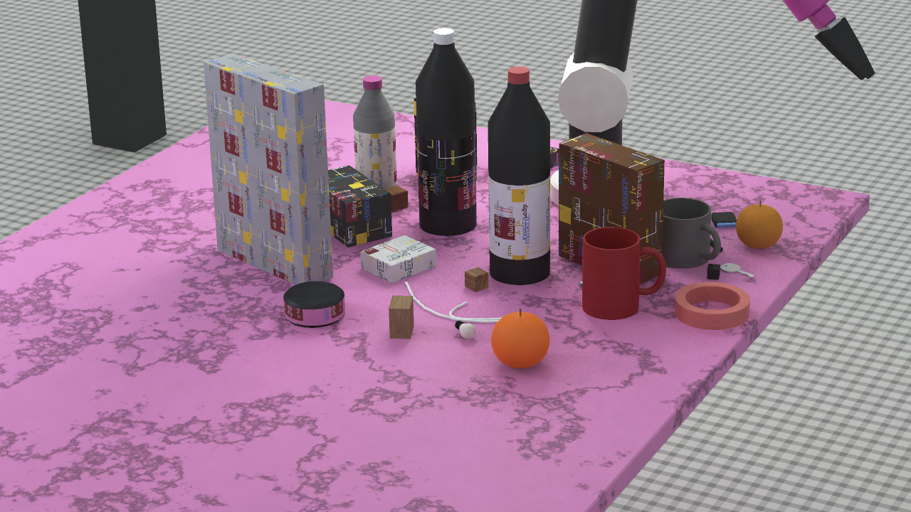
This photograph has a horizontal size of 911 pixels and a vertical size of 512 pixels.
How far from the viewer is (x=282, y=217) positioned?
2.853 metres

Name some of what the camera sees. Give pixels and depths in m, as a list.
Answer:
- bottle [519,185]: 2.804 m
- box [398,259]: 2.888 m

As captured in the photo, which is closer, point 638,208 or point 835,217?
point 638,208

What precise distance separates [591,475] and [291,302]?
0.572 m

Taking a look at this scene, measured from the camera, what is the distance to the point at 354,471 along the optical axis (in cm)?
240.1

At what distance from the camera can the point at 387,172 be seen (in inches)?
123.61

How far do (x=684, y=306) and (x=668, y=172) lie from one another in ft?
1.796

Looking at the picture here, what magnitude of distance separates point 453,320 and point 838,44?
0.731 m

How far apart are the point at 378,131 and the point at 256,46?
11.253 ft

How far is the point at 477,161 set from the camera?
3306mm

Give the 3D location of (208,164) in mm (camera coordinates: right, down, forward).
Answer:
(-411, -152, 3317)

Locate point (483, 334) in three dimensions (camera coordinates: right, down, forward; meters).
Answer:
(0.038, 0.107, 2.727)

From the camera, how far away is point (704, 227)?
2880 millimetres

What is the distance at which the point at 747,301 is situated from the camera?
108.25 inches

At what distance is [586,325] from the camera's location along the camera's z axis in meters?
2.747

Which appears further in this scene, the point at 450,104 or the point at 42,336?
the point at 450,104

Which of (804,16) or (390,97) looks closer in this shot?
(804,16)

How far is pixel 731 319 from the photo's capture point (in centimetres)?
272.5
